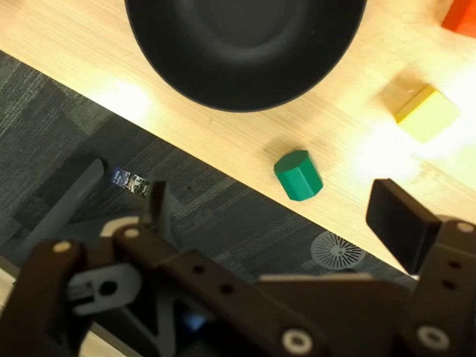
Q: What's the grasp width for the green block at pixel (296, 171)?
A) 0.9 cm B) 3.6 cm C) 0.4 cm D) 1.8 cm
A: B
